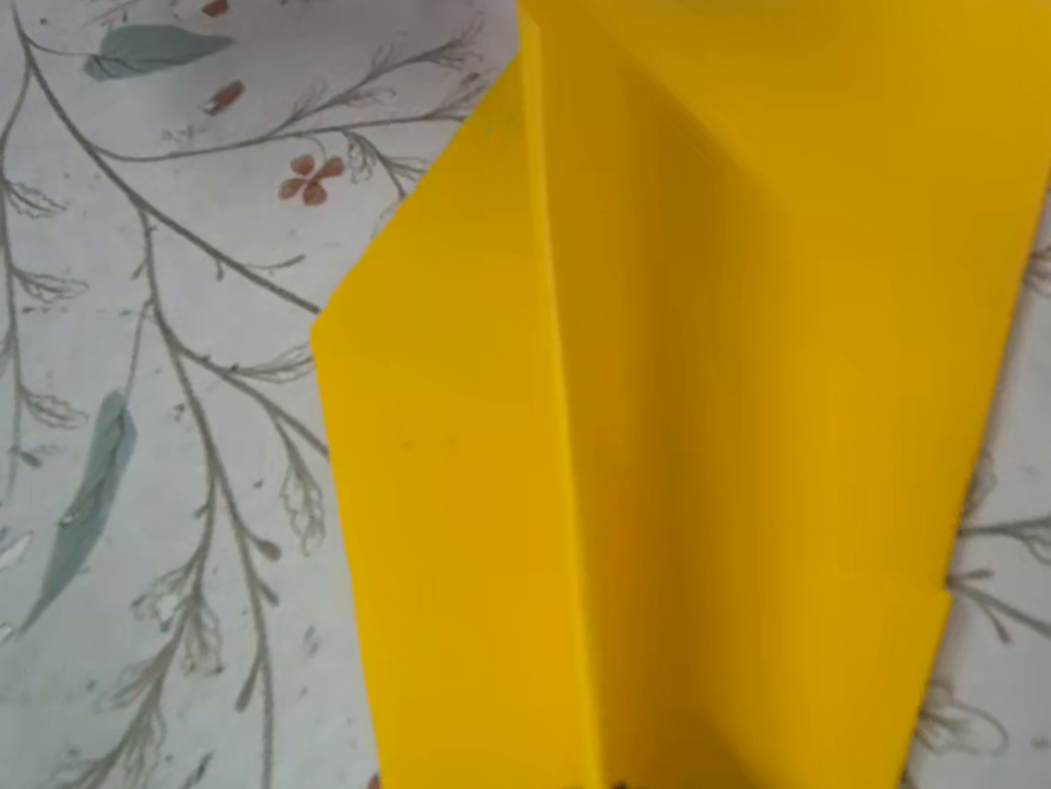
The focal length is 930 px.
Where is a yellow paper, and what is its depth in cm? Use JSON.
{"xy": [678, 527], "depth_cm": 11.8}
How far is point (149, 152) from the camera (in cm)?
17.7
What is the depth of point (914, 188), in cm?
14.3
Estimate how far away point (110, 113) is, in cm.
18.6
